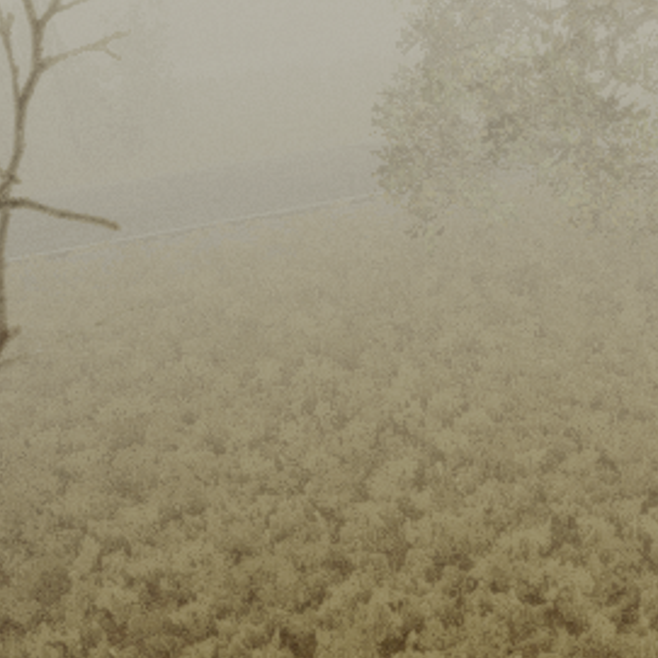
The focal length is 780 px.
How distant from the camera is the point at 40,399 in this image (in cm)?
1561

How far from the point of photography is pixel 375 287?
16.4m

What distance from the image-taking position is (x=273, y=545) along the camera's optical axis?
10.9 metres

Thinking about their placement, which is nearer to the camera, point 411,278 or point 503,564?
point 503,564

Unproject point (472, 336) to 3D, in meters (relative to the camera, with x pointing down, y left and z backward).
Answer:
(0.15, -2.80, -14.67)

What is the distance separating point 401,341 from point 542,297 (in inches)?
133

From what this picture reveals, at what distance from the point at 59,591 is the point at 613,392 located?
8709mm

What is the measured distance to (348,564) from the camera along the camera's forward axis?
10.2 meters

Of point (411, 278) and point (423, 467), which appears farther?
point (411, 278)

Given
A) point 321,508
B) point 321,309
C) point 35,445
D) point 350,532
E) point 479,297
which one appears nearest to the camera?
point 350,532

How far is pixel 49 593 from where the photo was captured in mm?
10606

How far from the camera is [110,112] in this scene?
33218 millimetres

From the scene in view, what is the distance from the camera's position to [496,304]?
50.4ft

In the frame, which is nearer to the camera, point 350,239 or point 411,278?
point 411,278

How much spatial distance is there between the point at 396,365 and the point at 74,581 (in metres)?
6.29

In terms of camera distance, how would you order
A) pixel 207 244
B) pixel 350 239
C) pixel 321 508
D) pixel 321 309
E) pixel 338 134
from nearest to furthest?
pixel 321 508 < pixel 321 309 < pixel 350 239 < pixel 207 244 < pixel 338 134

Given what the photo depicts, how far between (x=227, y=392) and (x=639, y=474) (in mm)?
7886

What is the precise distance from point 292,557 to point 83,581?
9.61ft

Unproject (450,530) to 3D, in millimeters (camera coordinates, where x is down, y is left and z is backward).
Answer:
(2523, -1554, -9566)

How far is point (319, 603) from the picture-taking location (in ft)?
31.9

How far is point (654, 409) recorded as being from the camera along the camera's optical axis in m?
11.6
